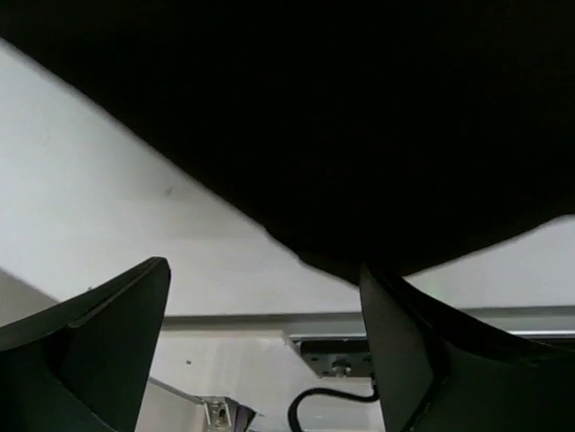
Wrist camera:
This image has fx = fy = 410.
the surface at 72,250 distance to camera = 8.6 inches
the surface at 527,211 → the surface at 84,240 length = 7.9 inches
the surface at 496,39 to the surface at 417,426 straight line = 3.6 inches
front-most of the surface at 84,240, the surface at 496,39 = the surface at 496,39
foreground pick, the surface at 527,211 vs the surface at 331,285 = the surface at 527,211
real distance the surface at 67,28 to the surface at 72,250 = 5.7 inches
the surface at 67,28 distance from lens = 4.1 inches
